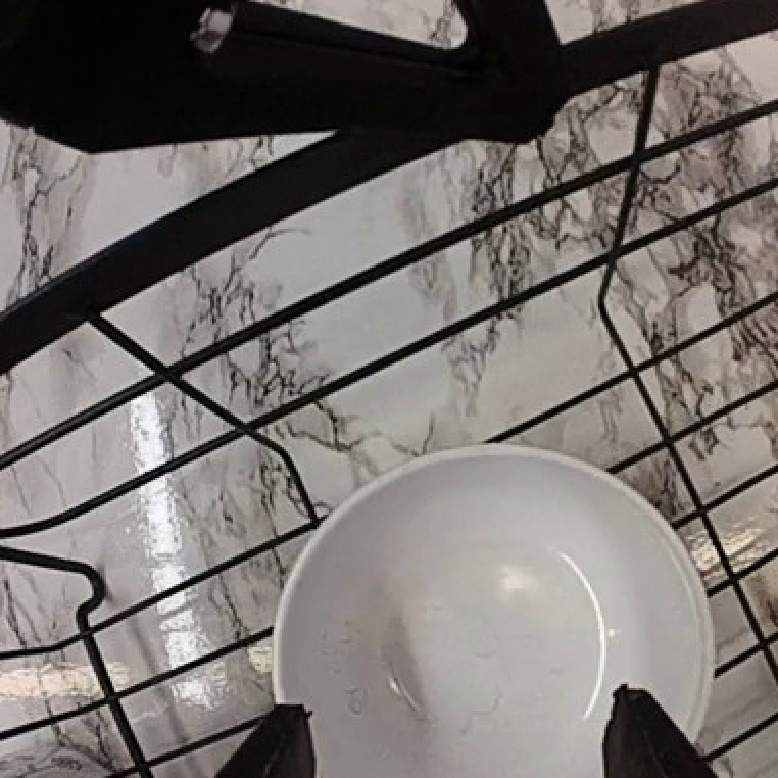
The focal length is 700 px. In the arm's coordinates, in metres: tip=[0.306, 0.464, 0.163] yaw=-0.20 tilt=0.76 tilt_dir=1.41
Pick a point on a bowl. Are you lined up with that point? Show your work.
Bowl: at (470, 607)
Where the gripper would land if it went straight down: (466, 652)
Gap right in the image ≈ 0.001 m
Gap up in the image ≈ 0.015 m
Image right, in the arm's axes = (cos(yaw), sin(yaw)) = (cos(-0.20), sin(-0.20)) = (0.980, -0.199)
Image up, in the arm's axes = (-sin(yaw), cos(yaw)) = (0.199, 0.980)
Move = gap right × image right + gap up × image up = 0.001 × (0.980, -0.199) + 0.015 × (0.199, 0.980) = (0.004, 0.015) m
Target = tip + move = (0.306, 0.464) + (0.004, 0.015) = (0.310, 0.479) m
Distance to move = √(0.004² + 0.015²) = 0.016 m
Lined up (within 0.02 m)? 0.016 < 0.02, so yes
